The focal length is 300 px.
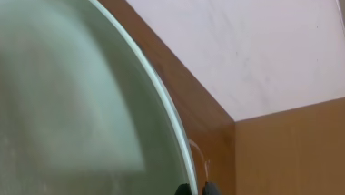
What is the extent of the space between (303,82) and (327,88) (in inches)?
2.81

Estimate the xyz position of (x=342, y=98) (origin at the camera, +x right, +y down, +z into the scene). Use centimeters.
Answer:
(46.1, 0.4, 76.7)

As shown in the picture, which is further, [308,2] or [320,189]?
[320,189]

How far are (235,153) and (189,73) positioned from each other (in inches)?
11.29

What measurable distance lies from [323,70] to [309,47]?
0.09 metres

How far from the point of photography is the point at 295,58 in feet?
2.20

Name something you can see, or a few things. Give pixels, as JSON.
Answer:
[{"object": "held plate", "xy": [20, 117]}]

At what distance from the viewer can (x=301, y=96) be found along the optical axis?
2.571 feet

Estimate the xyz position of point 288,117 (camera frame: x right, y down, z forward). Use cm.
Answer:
(33.2, 5.9, 82.5)

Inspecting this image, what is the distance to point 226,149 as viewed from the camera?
81.3 centimetres

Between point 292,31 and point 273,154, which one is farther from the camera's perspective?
point 273,154

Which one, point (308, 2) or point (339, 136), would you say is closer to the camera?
point (308, 2)

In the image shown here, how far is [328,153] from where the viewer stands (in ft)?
2.36

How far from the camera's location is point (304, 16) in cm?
58.1

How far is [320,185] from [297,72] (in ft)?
0.92

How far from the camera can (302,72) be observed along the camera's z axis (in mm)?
708

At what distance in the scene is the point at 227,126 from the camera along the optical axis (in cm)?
86.3

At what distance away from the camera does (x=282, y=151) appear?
2.577ft
